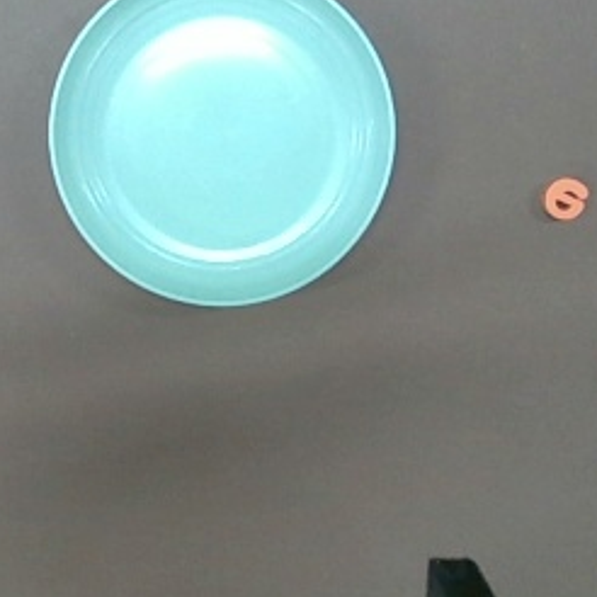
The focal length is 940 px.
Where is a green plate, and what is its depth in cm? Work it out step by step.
Location: (222, 127)
Endpoints: (49, 132), (394, 132)
Apparent size = 394 − 49 = 345 px
Actual size ≈ 19.6 cm
Depth = focal length × actual size / apparent size = 940 × 19.6 / 345 = 53.4 cm
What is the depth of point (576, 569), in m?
0.61
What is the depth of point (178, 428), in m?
0.59
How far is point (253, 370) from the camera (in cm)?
58.3
